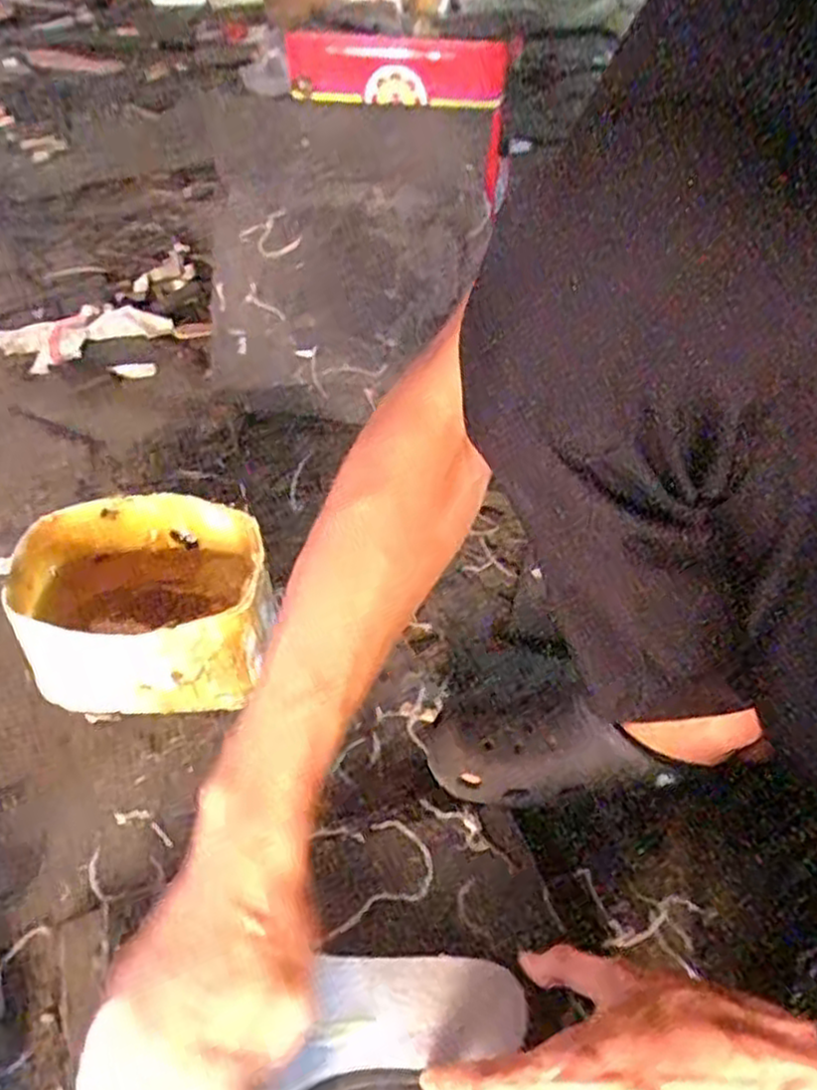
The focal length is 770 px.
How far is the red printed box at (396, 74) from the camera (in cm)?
84.6
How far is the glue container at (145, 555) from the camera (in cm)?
61.9
